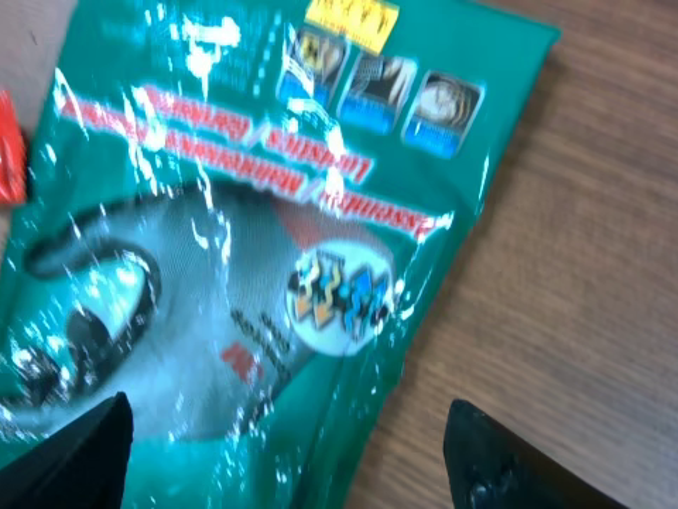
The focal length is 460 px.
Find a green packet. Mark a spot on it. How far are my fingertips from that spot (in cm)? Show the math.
Where the fingertips would meet: at (287, 421), depth ≈ 9.5 cm
Green packet: at (266, 160), depth ≈ 12.5 cm
Ahead = object depth - fingertip depth = 12.5 - 9.5 = 3.0 cm
Right of the fingertips ≈ -0.6 cm
Down from the fingertips ≈ -6.0 cm
Distance = sqrt(ahead^2 + right^2 + down^2) = sqrt(3.0^2 + (-0.6)^2 + (-6.0)^2) = 6.7 cm
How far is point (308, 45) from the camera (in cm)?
12.2
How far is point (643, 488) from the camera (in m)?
0.12
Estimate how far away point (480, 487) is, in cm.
7.8
